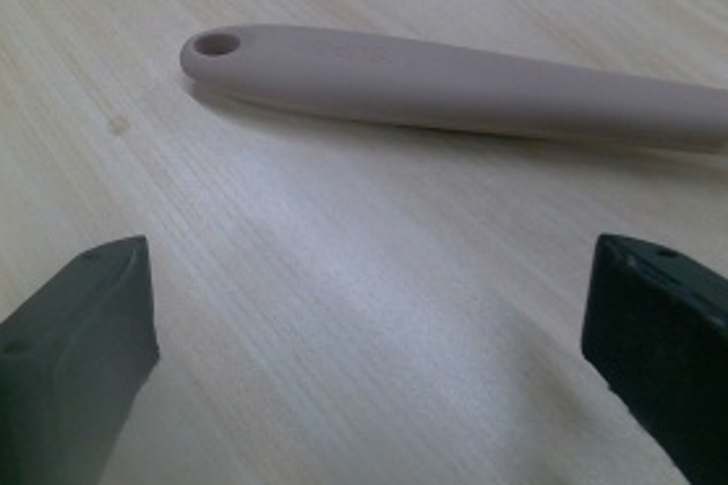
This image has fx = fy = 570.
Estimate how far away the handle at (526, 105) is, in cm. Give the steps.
Real size ≈ 1.7 cm
Edges: (523, 133), (531, 60)
Apparent size = √((531 − 523)² + (133 − 60)²) = 73 px
Depth = focal length × real size ÷ apparent size = 570 × 1.7 ÷ 73 = 13.3 cm
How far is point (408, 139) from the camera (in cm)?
14.1
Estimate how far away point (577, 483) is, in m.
0.10
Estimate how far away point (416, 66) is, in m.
0.13
